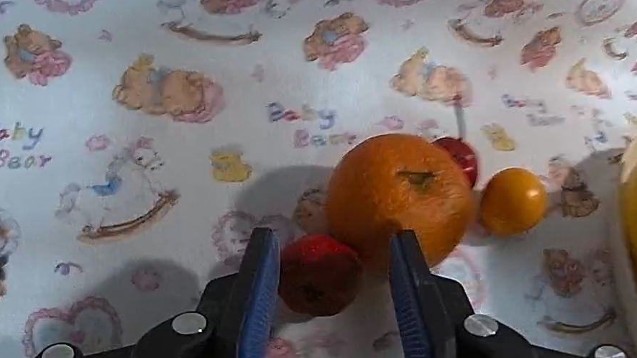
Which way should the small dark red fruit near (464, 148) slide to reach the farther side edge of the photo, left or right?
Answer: left
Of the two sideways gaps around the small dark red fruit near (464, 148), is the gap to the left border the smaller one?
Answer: no
